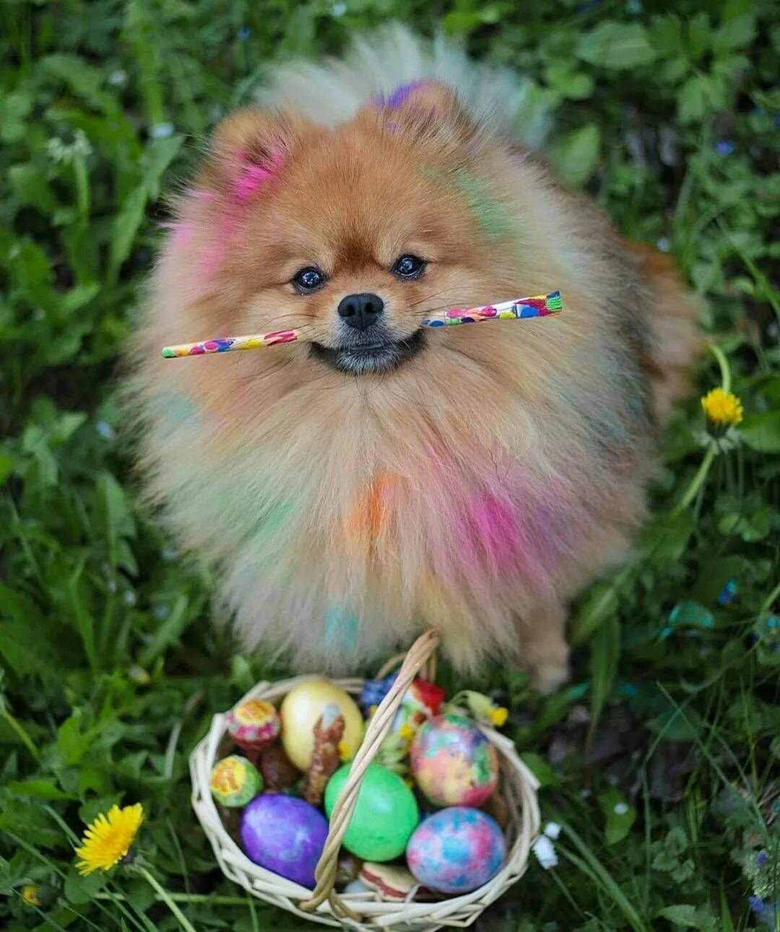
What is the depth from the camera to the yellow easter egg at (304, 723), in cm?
81.3
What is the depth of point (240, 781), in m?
0.783
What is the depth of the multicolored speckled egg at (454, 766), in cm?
78.4
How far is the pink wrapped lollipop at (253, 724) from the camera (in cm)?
80.3
